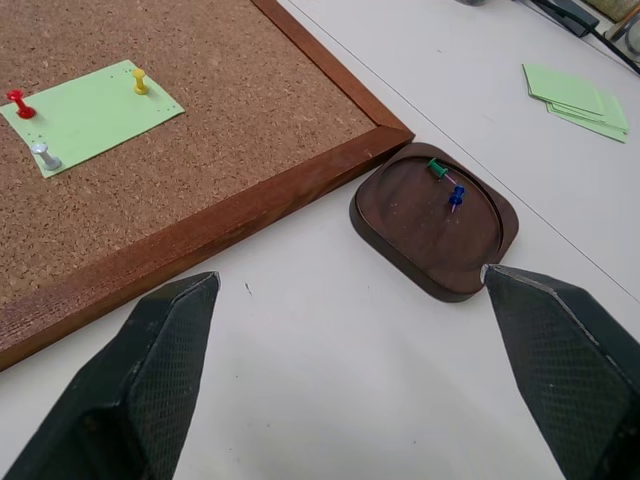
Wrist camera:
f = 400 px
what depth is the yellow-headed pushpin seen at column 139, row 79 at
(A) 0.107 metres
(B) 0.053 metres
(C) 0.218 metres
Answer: (C)
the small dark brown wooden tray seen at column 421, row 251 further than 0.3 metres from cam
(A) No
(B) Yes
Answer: (A)
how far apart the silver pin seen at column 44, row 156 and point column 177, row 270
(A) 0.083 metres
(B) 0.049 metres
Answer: (A)
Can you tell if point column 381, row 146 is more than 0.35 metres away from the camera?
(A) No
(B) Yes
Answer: (A)
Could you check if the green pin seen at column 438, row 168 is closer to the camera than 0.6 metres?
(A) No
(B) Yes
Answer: (B)
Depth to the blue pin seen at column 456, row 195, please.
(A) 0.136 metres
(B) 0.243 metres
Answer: (B)
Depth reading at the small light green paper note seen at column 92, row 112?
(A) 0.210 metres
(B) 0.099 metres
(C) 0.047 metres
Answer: (A)
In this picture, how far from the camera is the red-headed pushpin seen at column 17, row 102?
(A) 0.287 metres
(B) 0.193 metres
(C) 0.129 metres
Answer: (B)
